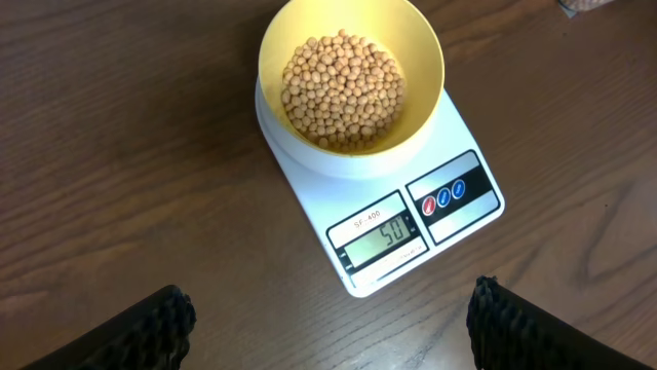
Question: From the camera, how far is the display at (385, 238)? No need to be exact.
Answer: About 26 centimeters from the camera.

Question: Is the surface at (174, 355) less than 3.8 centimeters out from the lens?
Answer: no

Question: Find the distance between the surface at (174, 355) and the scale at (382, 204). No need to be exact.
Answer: Approximately 20 centimeters.

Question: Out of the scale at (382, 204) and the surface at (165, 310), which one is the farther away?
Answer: the scale at (382, 204)

